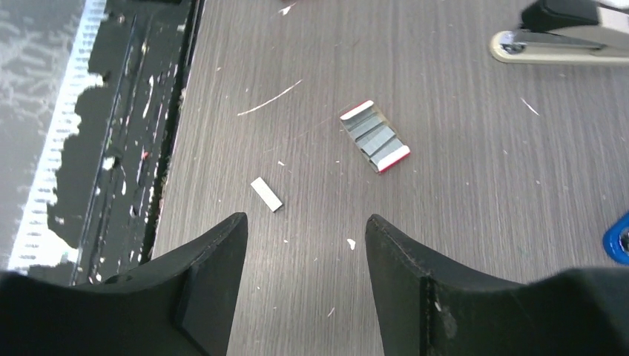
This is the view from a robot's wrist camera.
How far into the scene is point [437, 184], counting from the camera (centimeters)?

31.9 centimeters.

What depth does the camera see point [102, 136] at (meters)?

0.338 meters.

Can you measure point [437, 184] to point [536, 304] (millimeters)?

294 millimeters.

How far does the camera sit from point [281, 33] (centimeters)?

36.9 centimeters.

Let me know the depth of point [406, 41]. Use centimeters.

36.2 centimeters.

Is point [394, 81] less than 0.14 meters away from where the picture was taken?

No.

